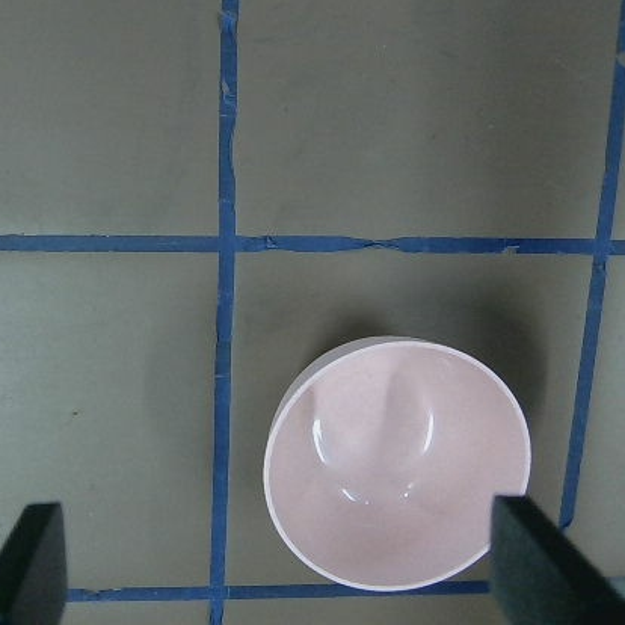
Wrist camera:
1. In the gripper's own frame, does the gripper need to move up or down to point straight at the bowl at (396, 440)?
down
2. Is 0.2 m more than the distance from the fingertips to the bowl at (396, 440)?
no
